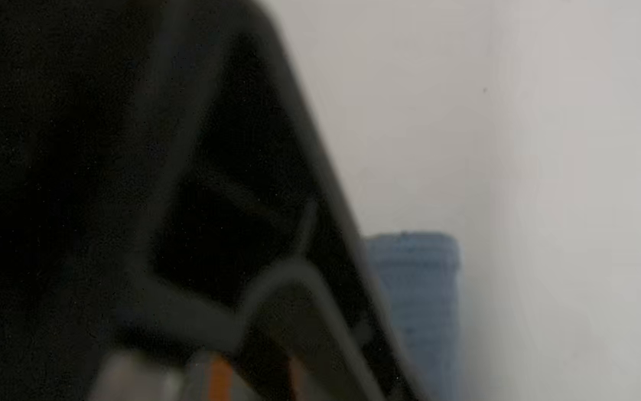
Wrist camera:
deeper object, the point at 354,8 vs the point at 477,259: point at 354,8
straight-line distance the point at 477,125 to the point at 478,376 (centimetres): 4.9
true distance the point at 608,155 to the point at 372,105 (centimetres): 5.3
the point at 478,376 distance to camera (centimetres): 9.7
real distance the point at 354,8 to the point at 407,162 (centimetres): 3.9
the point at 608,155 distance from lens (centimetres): 9.3
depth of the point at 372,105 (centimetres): 12.3
